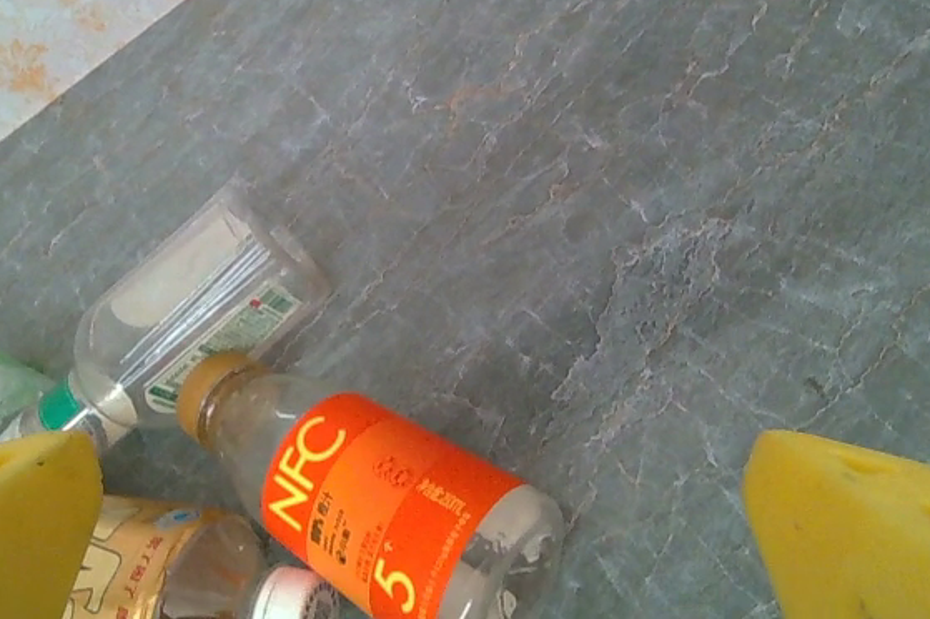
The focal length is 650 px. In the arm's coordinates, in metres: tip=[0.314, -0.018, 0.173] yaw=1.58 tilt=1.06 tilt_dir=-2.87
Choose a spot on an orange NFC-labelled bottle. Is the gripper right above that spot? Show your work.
Orange NFC-labelled bottle: at (380, 496)
Spot straight below the gripper: (624, 544)
Gap right in the picture ≈ -0.060 m
Gap up in the picture ≈ 0.011 m
Picture right, in the arm's axes = (cos(yaw), sin(yaw)) = (cos(1.58), sin(1.58)) = (-0.009, 1.000)
Picture up, in the arm's axes = (-sin(yaw), cos(yaw)) = (-1.000, -0.009)
Move = gap right × picture right + gap up × picture up = -0.060 × (-0.009, 1.000) + 0.011 × (-1.000, -0.009) = (-0.010, -0.060) m
Goal = tip + move = (0.314, -0.018) + (-0.010, -0.060) = (0.304, -0.078) m
Length of the move = √((-0.010)² + (-0.060)²) = 0.061 m
Lined up (within 0.02 m)? 0.061 ≥ 0.02, so no
